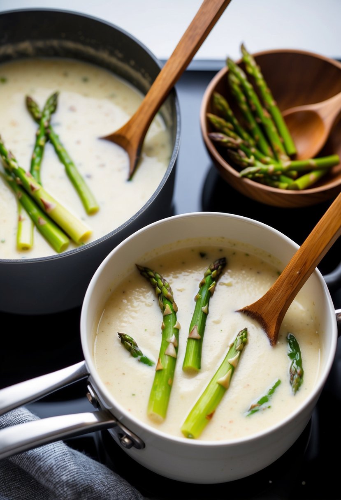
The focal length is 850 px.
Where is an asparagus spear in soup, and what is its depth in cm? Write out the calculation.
Position in the image: (166, 345)
Endpoints: (158, 273), (163, 418)
Apparent size = √((163 - 158)² + (418 - 273)²) = 145 px
Real size ≈ 10.2 cm
Distance = focal length × real size / apparent size = 850 × 10.2 / 145 = 59.8 cm
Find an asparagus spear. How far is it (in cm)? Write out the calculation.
Position in the image: (36, 173)
Endpoints: (19, 248), (54, 94)
Apparent size = √((54 - 19)² + (248 - 94)²) = 158 px
Real size ≈ 14.1 cm
Distance = focal length × real size / apparent size = 850 × 14.1 / 158 = 75.9 cm
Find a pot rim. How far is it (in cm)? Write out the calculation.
Position in the image: (184, 439)
Endpoints: (82, 331), (332, 359)
Apparent size = √((332 - 82)² + (359 - 331)²) = 252 px
Real size ≈ 16.3 cm
Distance = focal length × real size / apparent size = 850 × 16.3 / 252 = 55.0 cm
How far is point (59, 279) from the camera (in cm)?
66.4
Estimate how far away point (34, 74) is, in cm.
85.2
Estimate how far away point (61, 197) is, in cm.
74.4
